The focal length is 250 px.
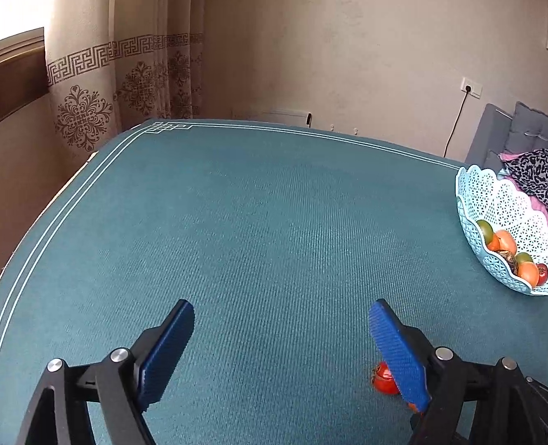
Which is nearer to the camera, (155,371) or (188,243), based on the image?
(155,371)

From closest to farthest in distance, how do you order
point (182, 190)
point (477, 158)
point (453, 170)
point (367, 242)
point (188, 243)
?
point (188, 243) < point (367, 242) < point (182, 190) < point (453, 170) < point (477, 158)

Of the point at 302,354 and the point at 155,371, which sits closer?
the point at 155,371

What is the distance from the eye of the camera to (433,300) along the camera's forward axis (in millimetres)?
197

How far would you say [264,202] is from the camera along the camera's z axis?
0.272 meters

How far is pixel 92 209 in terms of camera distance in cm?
23.2

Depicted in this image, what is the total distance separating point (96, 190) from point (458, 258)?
445 millimetres

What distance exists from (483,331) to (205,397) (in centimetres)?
25.7

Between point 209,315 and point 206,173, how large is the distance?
0.603ft

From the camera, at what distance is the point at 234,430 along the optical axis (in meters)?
0.115

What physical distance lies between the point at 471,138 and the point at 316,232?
1.748 m

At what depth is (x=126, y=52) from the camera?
1.425 ft

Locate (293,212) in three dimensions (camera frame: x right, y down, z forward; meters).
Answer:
(0.020, -0.011, 0.266)

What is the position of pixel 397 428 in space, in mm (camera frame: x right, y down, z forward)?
(86, 142, 116)

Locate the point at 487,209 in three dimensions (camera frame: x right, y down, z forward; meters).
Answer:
(0.329, -0.025, 0.288)

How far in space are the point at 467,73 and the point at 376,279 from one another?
163.5 centimetres

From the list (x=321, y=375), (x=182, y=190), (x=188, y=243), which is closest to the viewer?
(x=321, y=375)

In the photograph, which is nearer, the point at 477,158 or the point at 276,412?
the point at 276,412

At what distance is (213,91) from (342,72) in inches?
26.99

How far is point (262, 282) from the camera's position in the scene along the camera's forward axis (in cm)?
20.0

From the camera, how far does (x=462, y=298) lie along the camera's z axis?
0.198 metres

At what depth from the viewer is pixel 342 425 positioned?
0.398 ft

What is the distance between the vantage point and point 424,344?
0.235 feet
